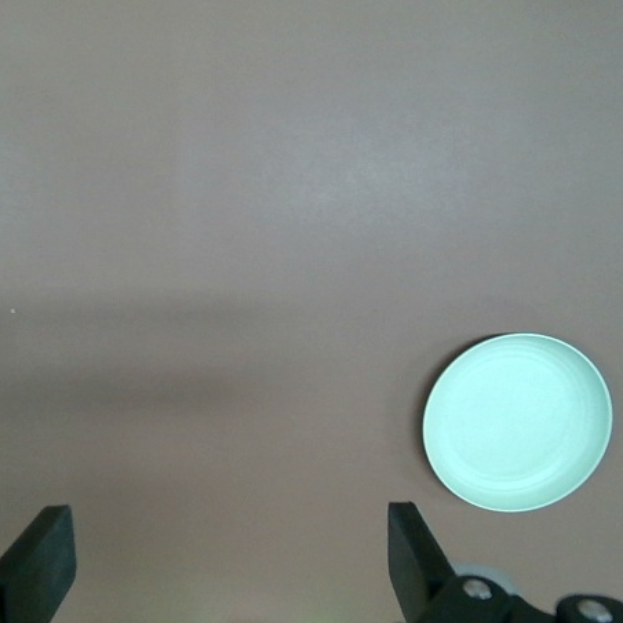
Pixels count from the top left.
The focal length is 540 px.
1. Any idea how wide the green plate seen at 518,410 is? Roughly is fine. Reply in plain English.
To fit around the green plate seen at 518,410, the fingers should spread 23 centimeters.
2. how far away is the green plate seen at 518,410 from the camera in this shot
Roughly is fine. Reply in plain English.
The green plate seen at 518,410 lies at roughly 65 centimeters from the camera.
